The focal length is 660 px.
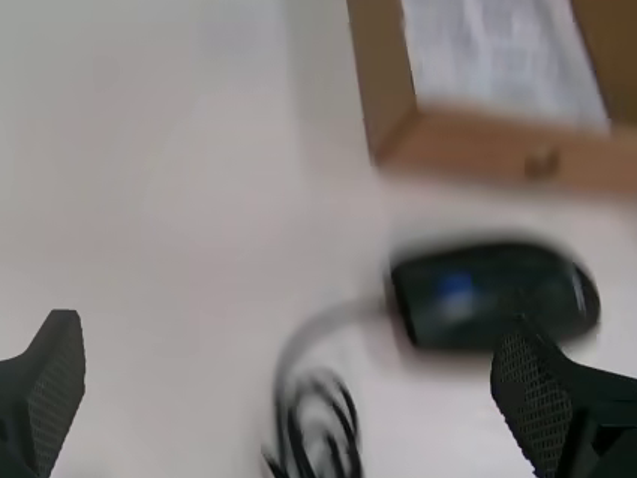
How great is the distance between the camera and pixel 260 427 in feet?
0.885

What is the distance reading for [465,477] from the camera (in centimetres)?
28.9

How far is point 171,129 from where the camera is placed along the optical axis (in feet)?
1.046

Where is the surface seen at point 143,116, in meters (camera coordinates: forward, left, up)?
(0.317, 0.086, 0.060)

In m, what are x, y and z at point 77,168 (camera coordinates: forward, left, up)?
(0.293, 0.111, 0.032)

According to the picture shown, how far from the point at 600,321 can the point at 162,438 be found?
0.760 feet

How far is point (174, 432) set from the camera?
258 millimetres

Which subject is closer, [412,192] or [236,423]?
[236,423]

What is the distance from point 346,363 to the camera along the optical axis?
0.967 feet

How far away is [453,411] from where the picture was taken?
0.302 m

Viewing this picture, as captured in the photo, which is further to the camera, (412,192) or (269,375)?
(412,192)

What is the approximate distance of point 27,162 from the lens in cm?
28.7

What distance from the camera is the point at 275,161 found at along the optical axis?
1.082 feet

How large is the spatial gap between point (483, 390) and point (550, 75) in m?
0.210

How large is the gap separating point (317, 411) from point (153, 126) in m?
0.156

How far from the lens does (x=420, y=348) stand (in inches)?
11.73

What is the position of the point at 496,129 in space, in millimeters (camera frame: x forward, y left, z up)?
(327, -84, 52)

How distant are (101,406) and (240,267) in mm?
88

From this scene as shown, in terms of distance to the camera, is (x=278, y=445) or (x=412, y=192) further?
(x=412, y=192)

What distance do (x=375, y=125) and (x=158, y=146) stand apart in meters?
0.111

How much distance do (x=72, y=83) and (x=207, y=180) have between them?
3.19 inches
